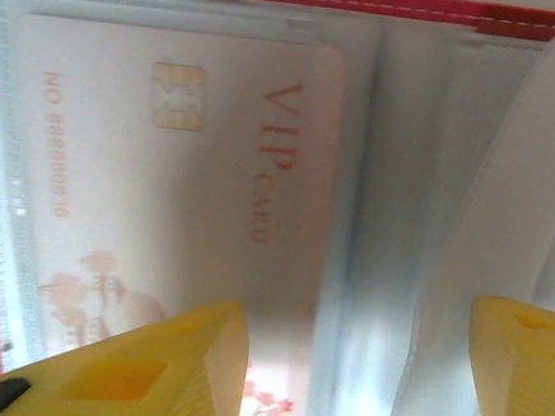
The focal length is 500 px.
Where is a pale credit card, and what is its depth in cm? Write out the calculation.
Position in the image: (182, 146)
Edges: (29, 215), (326, 248)
Span in pixels = √((326 - 29)² + (248 - 215)²) = 299 px
Physical span ≈ 5.7 cm
Depth = focal length · physical span / span in pixels = 500 · 5.7 / 299 = 9.5 cm
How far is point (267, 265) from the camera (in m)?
0.099
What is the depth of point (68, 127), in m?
0.089
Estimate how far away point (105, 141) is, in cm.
9.0
